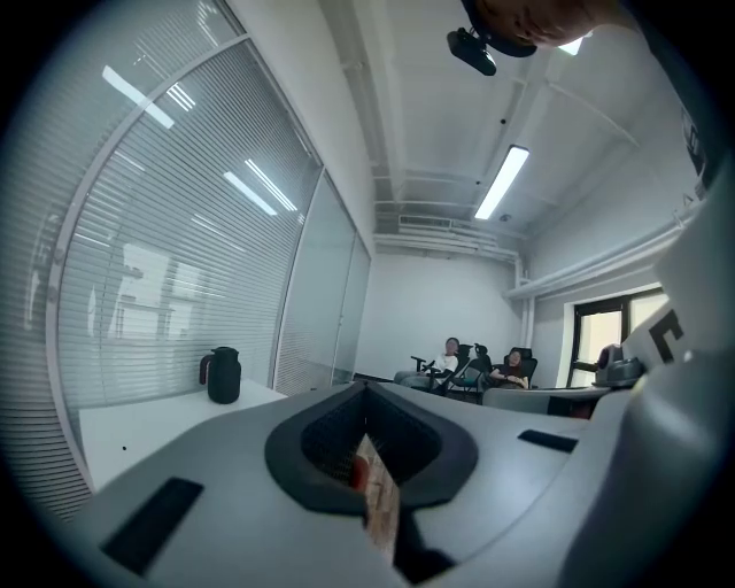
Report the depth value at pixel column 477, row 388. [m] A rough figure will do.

2.3 metres.

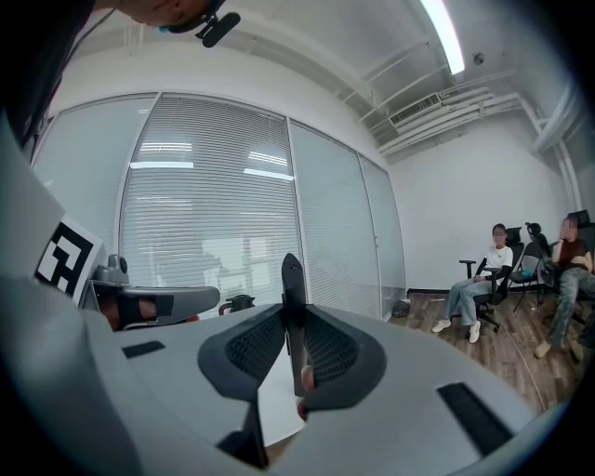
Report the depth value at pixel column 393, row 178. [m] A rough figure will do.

2.2 metres.

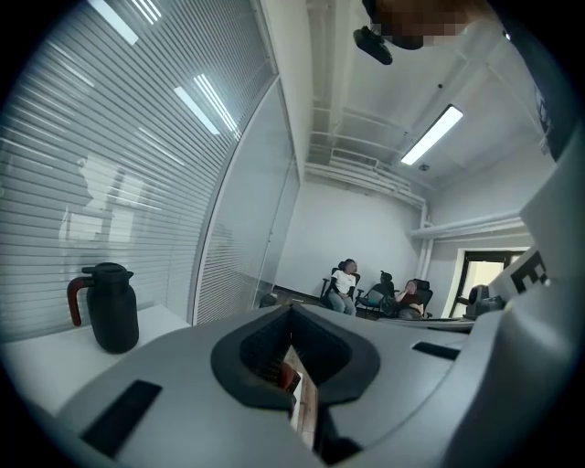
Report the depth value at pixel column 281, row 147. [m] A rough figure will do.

1.3 metres.

